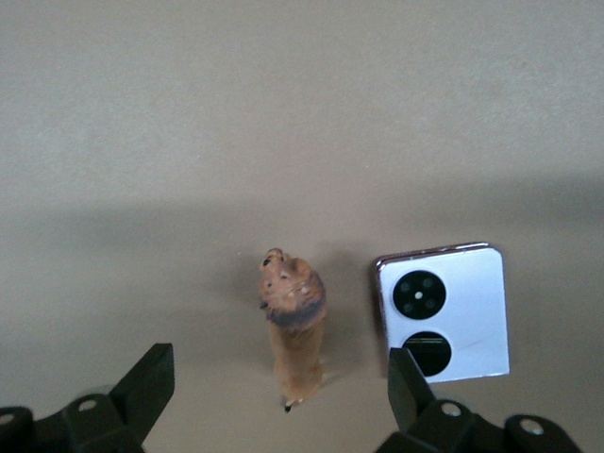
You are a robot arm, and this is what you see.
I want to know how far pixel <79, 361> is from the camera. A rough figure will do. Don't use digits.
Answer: twenty-six centimetres
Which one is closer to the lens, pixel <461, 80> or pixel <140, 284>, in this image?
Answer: pixel <461, 80>
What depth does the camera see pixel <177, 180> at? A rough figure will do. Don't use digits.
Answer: twenty-three centimetres
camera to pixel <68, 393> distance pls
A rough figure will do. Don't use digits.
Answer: twenty-seven centimetres
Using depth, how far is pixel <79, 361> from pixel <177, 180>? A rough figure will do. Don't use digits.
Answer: fifteen centimetres
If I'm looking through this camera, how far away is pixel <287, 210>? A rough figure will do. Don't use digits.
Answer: twenty-three centimetres
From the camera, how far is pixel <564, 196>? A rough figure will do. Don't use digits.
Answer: twenty-two centimetres
